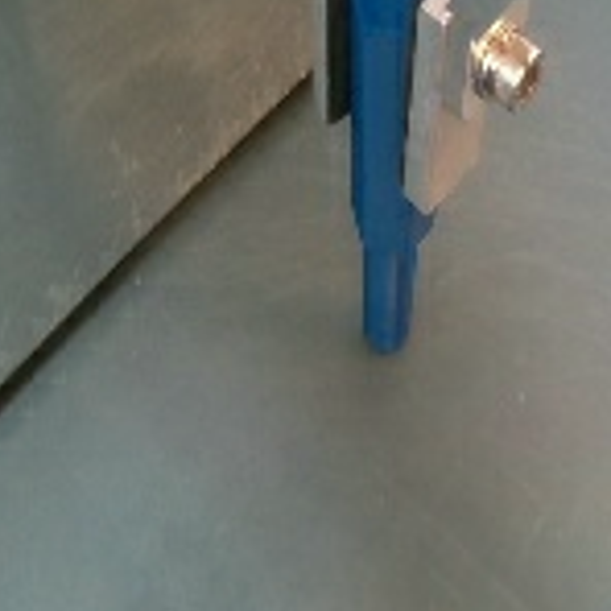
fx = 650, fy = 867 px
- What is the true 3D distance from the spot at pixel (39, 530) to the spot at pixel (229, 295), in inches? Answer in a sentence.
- The Euclidean distance from the spot at pixel (39, 530) to the spot at pixel (229, 295) measures 3.0 inches.
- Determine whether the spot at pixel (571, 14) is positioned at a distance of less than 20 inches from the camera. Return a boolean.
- True
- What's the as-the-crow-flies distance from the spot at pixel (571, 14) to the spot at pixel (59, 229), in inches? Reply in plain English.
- Straight-line distance, the spot at pixel (571, 14) to the spot at pixel (59, 229): 8.5 inches.
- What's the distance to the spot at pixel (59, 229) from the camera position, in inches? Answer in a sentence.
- Measured from the camera, the spot at pixel (59, 229) is 8.3 inches away.
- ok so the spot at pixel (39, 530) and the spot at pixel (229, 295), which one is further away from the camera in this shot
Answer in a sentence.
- In this photo, of the spot at pixel (39, 530) and the spot at pixel (229, 295), the more distant one is the spot at pixel (229, 295).
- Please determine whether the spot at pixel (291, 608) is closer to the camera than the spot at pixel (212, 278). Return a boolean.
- True
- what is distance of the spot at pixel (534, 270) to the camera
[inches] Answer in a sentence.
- Measured from the camera, the spot at pixel (534, 270) is 8.4 inches away.
